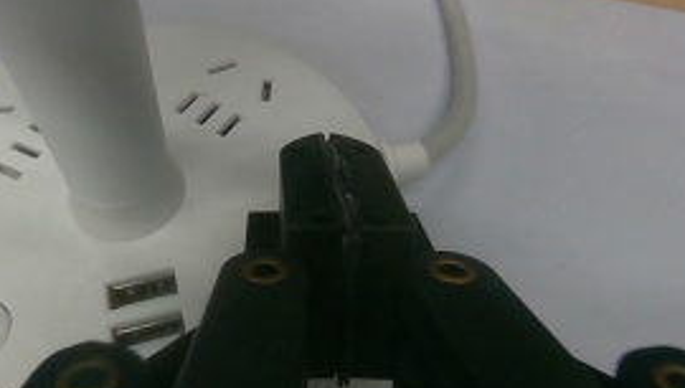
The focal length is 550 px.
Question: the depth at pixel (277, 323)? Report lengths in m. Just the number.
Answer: 0.062

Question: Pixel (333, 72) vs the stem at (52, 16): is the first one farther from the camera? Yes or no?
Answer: Yes

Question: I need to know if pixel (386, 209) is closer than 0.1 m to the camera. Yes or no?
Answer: Yes

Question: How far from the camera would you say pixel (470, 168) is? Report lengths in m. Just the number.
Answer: 0.168

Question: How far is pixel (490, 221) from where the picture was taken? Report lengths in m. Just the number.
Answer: 0.158

